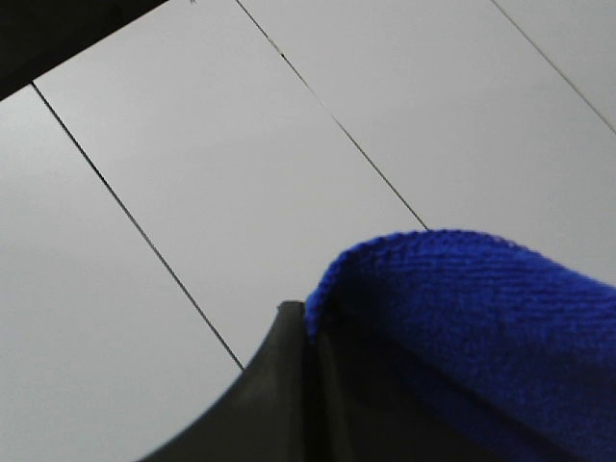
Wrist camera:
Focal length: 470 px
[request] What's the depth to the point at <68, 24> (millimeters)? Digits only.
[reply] 2654
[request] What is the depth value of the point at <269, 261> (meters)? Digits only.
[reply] 0.825
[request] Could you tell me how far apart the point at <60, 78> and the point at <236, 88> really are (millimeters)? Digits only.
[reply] 324
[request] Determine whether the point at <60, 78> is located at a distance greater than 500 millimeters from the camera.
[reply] yes
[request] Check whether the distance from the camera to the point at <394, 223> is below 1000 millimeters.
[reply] yes
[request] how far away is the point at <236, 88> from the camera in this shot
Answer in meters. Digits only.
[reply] 0.892
